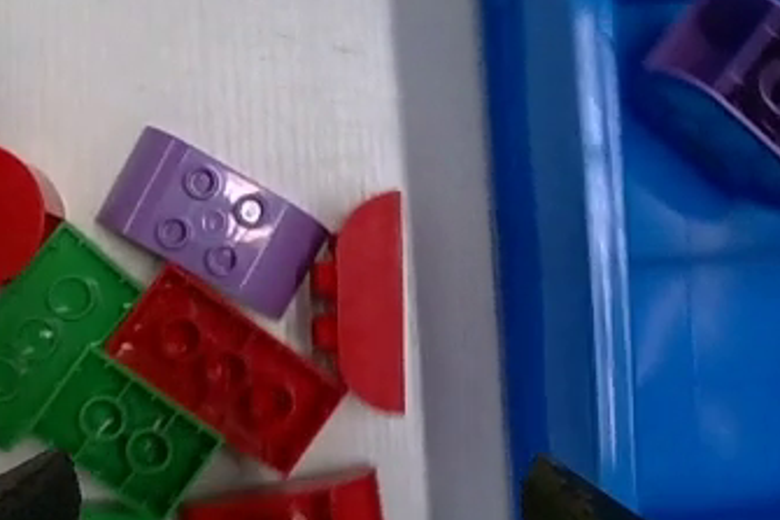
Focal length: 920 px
<question>How far left/right must the TCP travel to sit in line with the purple rectangular brick near (180, 201), in cm?</question>
<answer>To be in line with the purple rectangular brick near (180, 201), the fingertips should slide 3.8cm left.</answer>
<question>In the direction the fingers point, how far is the purple rectangular brick near (180, 201) ahead of the jaws, in cm?</question>
<answer>The purple rectangular brick near (180, 201) lies ahead of the gripper tips, along the gripper axis, by 11.8cm.</answer>
